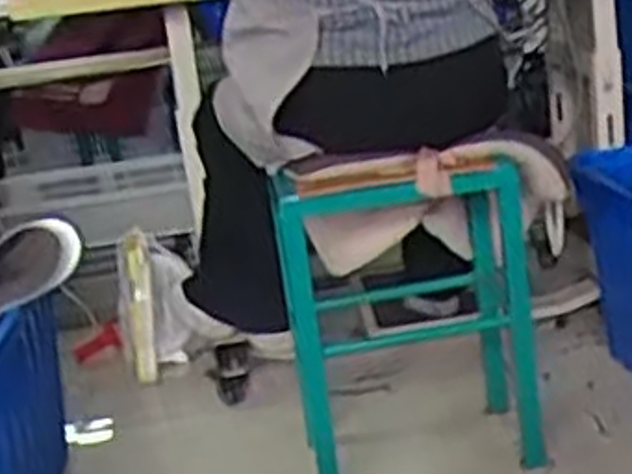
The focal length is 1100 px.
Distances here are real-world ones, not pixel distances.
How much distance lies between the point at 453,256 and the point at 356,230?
24.1 centimetres

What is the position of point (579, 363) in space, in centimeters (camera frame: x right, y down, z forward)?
(51.1, 24.7, 210.9)

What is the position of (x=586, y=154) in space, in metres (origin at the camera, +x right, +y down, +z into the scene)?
(0.510, -0.156, 2.052)

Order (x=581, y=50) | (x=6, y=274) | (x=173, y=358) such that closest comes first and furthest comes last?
(x=6, y=274) < (x=581, y=50) < (x=173, y=358)

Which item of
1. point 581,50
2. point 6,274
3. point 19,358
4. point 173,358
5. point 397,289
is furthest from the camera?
point 173,358

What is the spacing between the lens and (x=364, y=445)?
1.955m

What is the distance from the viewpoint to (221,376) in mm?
2172

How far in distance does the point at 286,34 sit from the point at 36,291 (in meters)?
0.537

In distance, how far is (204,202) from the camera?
2.186m

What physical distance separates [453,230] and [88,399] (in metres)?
1.124

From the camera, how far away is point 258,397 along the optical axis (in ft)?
7.304

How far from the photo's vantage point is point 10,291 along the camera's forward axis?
1.674 meters

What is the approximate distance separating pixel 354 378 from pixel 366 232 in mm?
529

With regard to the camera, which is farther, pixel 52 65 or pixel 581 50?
pixel 52 65

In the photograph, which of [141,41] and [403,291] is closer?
[403,291]

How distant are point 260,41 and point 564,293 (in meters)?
0.943

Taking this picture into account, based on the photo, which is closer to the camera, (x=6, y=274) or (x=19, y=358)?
(x=19, y=358)

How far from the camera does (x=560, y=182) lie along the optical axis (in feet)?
5.656

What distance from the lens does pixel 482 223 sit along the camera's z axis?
5.938ft

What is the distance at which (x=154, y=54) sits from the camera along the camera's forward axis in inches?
104.13

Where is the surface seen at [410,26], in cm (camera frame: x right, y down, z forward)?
(13.6, -30.3, 159.0)

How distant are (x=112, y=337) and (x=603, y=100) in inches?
46.60

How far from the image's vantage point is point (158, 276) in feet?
7.456
